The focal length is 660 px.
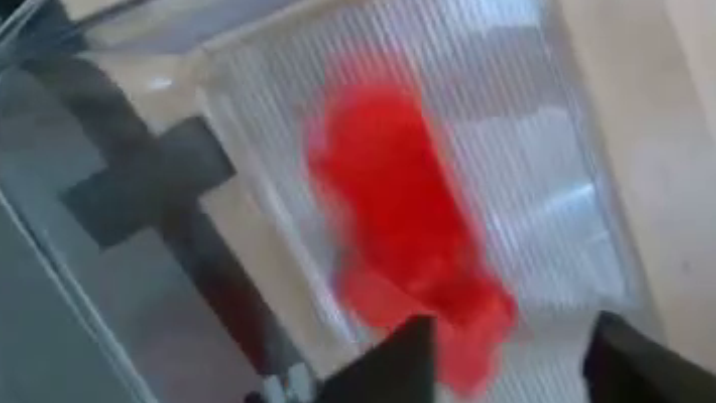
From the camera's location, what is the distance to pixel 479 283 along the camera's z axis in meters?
0.26

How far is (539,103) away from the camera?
0.24m

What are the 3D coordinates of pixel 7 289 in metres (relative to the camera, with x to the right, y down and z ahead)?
(-0.535, 0.138, 1.093)

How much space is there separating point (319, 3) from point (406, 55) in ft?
0.11

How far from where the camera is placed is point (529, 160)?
0.807ft

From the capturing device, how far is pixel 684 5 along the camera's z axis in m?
0.23

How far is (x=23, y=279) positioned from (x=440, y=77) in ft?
3.35

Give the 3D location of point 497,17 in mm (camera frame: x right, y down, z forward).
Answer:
(50, -65, 229)

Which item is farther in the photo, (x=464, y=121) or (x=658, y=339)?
(x=658, y=339)

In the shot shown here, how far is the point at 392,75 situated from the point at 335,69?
2.0cm

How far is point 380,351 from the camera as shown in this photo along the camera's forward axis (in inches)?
3.45

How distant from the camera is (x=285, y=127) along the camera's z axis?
9.67 inches

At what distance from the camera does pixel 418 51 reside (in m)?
0.23

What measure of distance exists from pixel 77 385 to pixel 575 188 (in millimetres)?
1080

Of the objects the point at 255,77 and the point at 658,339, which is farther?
the point at 658,339

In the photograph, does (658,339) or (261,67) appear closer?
(261,67)

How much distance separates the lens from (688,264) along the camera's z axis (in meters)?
0.27

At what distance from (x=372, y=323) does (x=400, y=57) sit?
0.10 m

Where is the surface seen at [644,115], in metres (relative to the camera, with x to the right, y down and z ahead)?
(0.113, -0.034, 0.246)

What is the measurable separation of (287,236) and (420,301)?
0.187 feet

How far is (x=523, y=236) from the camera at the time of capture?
255 millimetres
